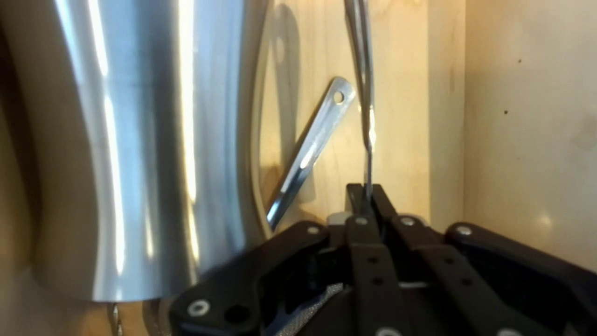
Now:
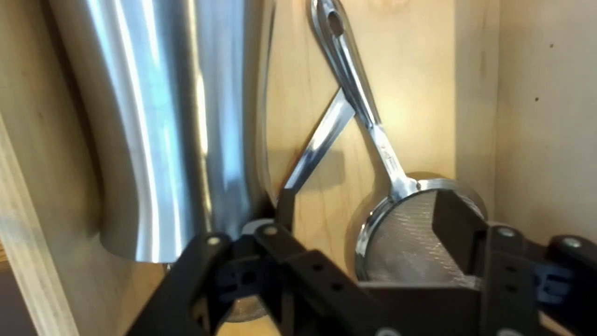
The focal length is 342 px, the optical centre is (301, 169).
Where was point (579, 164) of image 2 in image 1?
[552, 172]
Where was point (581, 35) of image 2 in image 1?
[549, 50]
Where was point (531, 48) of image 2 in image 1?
[498, 64]
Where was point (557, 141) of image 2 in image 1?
[529, 151]
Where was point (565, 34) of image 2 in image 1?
[533, 49]
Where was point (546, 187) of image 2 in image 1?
[519, 198]
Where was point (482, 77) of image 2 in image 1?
[452, 92]
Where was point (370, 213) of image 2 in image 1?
hidden
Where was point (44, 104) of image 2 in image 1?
out of view
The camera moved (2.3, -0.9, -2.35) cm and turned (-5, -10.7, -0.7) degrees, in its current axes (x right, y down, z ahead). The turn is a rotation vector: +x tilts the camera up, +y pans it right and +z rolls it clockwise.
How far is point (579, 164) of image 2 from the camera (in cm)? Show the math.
Same point in image 1: (552, 172)
Lens distortion: small
With the camera's turn undone = (552, 172) rotated by (5, 10.7, 0.7) degrees = (669, 144)
Disparity in x = 669 - 579 = 90 px
Pixels from centre = 669 - 301 = 368 px
Depth = (focal length × move right - pixels from centre × move ahead) / disparity = (342 × 2.3 - 368 × (-2.35)) / 90 = (786.6 - (-864.8)) / 90 = 1651.4 / 90 = 18.3 cm
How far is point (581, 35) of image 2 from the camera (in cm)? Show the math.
Same point in image 1: (549, 50)
Lens distortion: small
With the camera's turn undone = (549, 50) rotated by (5, 10.7, 0.7) degrees = (679, -6)
Disparity in x = 679 - 581 = 98 px
Pixels from centre = 679 - 301 = 378 px
Depth = (focal length × move right - pixels from centre × move ahead) / disparity = (342 × 2.3 - 378 × (-2.35)) / 98 = (786.6 - (-888.3)) / 98 = 1674.9 / 98 = 17.1 cm
